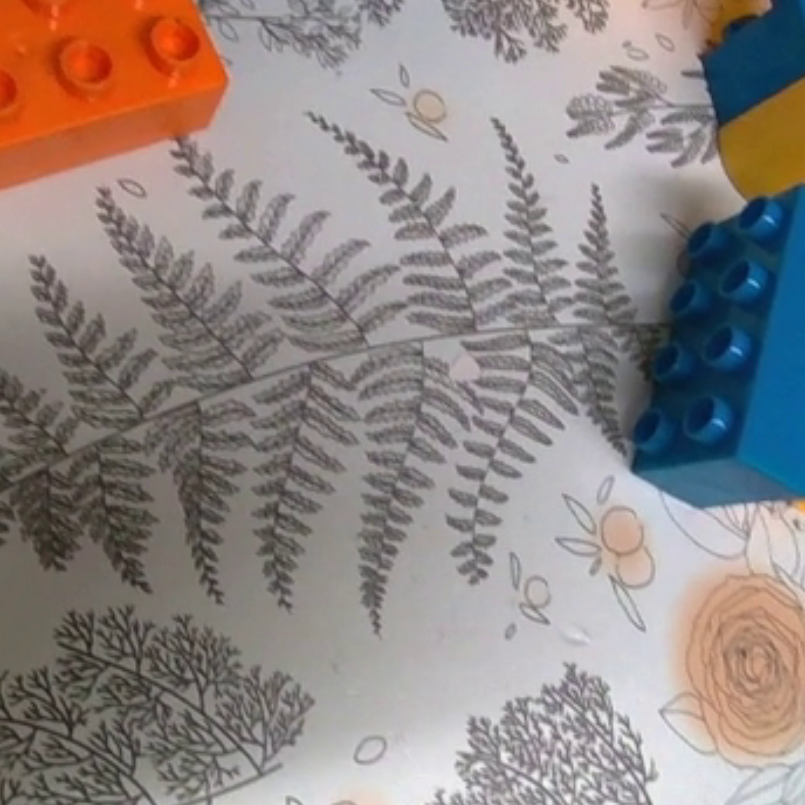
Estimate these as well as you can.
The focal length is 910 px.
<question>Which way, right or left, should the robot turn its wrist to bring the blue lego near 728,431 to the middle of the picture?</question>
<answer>right</answer>
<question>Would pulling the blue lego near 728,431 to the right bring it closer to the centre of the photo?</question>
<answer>no</answer>
